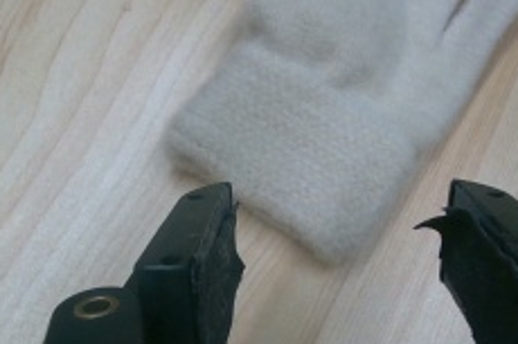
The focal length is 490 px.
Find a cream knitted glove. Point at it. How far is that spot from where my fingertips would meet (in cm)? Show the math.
Where the fingertips would meet: pixel (352, 238), depth: about 11.2 cm
Cream knitted glove: pixel (334, 97), depth: about 17.0 cm
Ahead = object depth - fingertip depth = 17.0 - 11.2 = 5.8 cm
Right of the fingertips: about -0.1 cm
Down from the fingertips: about -4.8 cm
Distance = sqrt(ahead^2 + right^2 + down^2) = sqrt(5.8^2 + (-0.1)^2 + (-4.8)^2) = 7.5 cm
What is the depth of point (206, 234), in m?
0.087
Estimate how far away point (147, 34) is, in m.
0.189
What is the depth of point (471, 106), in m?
0.199
